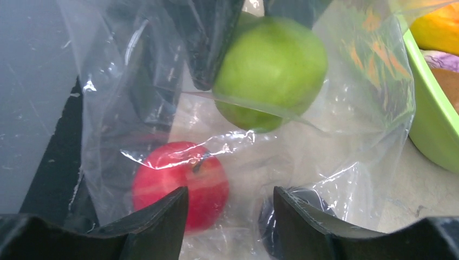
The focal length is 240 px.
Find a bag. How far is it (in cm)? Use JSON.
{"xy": [149, 138], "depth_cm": 24.6}
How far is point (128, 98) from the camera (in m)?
0.26
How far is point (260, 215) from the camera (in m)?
0.22
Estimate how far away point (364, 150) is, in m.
0.23
